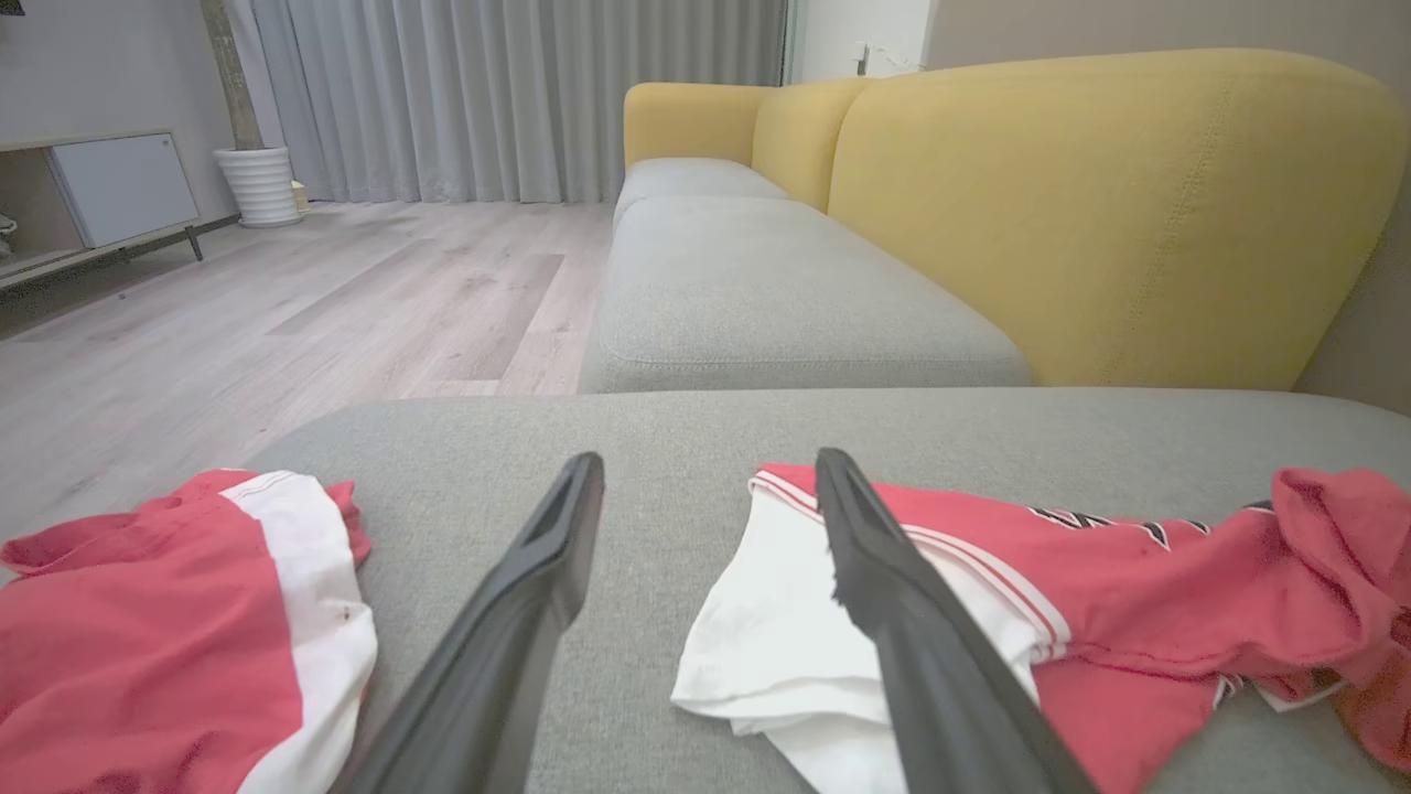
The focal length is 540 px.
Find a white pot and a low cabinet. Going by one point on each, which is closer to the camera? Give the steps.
White pot: pixel (259, 185), depth ≈ 261.7 cm
Low cabinet: pixel (109, 189), depth ≈ 170.2 cm
Compare the depths: 170.2 < 261.7
Answer: low cabinet
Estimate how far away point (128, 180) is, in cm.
176.7
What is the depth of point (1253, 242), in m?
0.54
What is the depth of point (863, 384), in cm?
63.4
